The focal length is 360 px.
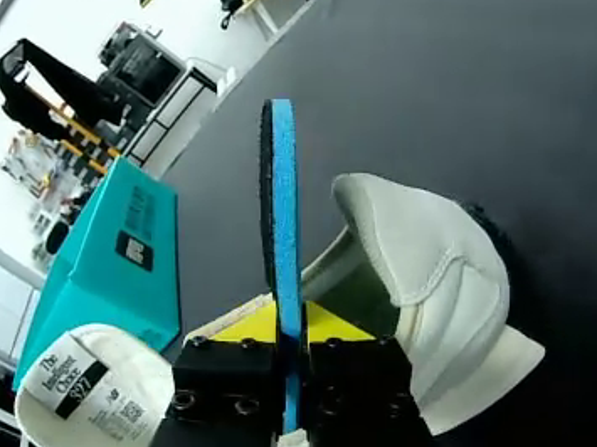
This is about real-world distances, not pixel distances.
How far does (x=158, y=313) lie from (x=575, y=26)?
502 mm

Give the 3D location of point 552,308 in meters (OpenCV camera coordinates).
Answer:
(0.125, 0.048, 0.141)

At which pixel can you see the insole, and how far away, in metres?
[283,209], 0.103 metres

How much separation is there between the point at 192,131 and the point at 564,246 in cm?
311.3

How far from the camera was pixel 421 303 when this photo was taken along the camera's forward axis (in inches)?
3.83

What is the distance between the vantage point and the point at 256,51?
2.798 meters

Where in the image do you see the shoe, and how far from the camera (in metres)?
(439,288), 0.099 metres

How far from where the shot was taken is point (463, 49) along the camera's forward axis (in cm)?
28.2

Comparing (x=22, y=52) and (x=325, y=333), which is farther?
(x=22, y=52)

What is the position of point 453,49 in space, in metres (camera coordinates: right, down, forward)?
(0.153, -0.164, 0.293)

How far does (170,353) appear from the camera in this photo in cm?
37.5

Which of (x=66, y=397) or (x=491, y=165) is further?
(x=491, y=165)

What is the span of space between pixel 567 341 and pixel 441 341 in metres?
0.088

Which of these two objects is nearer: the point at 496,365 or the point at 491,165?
the point at 496,365

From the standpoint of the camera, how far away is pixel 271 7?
8.433 feet

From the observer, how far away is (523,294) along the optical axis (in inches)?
6.17

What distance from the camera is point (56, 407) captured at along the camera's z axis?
0.116 meters

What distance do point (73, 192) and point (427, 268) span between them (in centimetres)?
353.3

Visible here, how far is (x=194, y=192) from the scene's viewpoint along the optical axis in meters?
0.601
